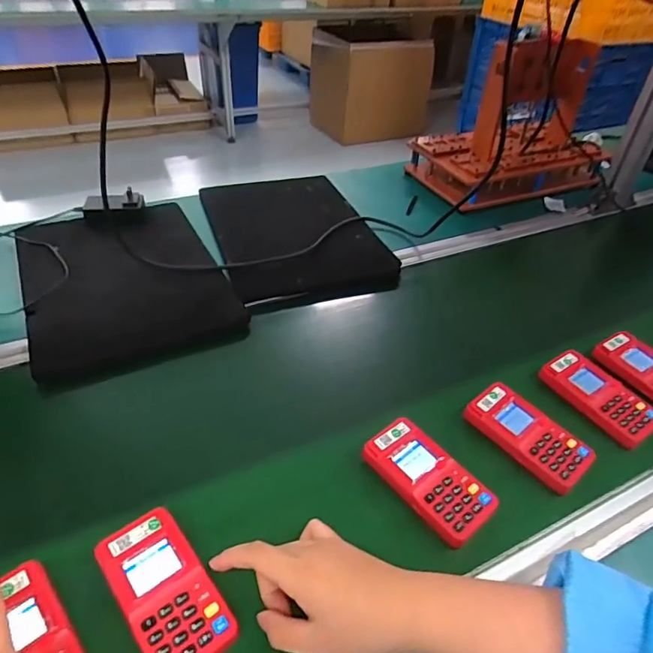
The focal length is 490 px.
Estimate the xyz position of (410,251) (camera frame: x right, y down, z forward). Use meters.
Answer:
(0.133, -0.118, 0.781)

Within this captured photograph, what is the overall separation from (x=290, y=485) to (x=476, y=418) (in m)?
0.210

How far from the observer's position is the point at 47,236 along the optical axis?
0.736 meters

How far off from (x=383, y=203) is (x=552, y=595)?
2.399ft

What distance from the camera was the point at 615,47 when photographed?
217.4cm

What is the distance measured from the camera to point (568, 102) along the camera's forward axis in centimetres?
91.7

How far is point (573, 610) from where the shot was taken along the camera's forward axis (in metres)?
0.326

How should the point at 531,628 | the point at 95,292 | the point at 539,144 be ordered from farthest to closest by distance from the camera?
the point at 539,144 → the point at 95,292 → the point at 531,628

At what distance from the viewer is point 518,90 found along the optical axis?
930 millimetres

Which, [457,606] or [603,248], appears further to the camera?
[603,248]

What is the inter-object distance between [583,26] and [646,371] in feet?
6.277

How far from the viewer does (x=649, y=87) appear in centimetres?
86.1

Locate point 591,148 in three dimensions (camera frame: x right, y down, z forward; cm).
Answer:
(53.2, -35.6, 99.2)

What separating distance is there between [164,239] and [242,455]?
0.395 m

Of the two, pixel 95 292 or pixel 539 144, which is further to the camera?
pixel 539 144

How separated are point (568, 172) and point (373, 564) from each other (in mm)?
907

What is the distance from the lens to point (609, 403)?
0.543 meters

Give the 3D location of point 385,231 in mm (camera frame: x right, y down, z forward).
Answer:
(97, -157, 817)

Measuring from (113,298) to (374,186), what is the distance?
0.569 m

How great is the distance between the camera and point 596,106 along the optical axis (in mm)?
2388

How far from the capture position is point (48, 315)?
0.617 meters

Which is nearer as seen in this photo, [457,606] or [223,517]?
[457,606]

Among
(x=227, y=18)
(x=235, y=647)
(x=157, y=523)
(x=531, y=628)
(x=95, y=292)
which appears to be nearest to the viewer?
(x=531, y=628)
